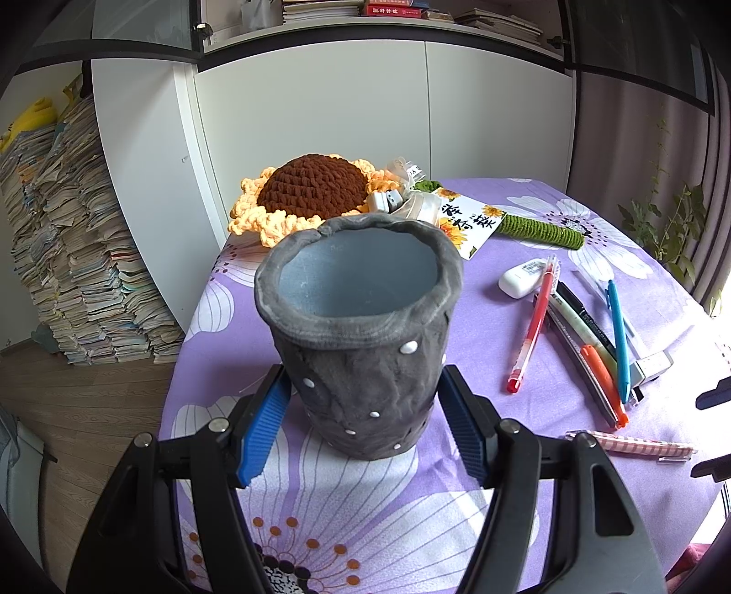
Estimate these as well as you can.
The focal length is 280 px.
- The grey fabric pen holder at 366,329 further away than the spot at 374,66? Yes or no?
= no
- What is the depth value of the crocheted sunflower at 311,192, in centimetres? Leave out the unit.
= 26.6
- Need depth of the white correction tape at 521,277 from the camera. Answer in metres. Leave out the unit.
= 0.205
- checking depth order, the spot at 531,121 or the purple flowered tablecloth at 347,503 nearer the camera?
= purple flowered tablecloth at 347,503
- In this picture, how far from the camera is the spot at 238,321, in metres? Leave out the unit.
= 0.217
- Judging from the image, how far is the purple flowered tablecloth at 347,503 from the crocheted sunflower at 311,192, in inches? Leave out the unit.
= 10.4
